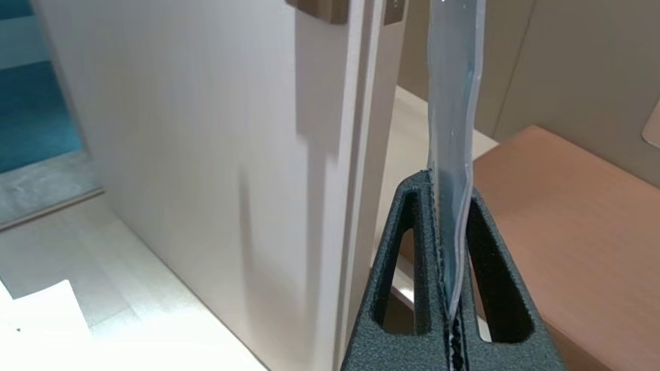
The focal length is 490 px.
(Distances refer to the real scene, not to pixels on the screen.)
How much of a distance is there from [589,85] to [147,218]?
1.053 m

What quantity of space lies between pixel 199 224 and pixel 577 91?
0.797 metres

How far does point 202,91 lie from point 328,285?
349 millimetres

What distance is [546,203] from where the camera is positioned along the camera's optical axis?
0.771 metres

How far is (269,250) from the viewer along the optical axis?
32.73 inches

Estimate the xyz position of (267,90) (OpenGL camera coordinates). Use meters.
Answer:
(-0.077, 0.119, -0.634)

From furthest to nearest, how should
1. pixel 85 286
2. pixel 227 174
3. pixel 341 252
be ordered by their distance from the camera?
pixel 85 286 → pixel 227 174 → pixel 341 252

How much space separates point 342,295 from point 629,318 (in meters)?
0.402

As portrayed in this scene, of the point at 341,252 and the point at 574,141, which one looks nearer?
the point at 341,252

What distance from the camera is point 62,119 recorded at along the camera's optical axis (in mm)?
1588

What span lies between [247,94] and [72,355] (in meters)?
0.457

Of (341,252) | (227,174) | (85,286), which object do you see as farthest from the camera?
(85,286)

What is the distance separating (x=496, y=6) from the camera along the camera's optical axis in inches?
37.95

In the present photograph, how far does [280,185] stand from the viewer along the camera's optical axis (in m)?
0.714

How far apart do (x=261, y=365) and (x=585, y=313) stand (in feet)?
2.418

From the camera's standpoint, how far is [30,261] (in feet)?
4.538

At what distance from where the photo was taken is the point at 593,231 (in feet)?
2.373

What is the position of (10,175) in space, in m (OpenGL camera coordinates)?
(-0.950, 0.025, -1.571)

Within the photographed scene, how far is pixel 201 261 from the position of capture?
1.113 metres

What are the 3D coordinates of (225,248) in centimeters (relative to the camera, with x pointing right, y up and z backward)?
(-20.1, -12.6, -97.3)

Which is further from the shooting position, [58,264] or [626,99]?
[58,264]

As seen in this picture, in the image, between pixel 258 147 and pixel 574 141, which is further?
pixel 574 141

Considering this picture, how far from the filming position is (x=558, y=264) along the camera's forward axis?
0.671 meters
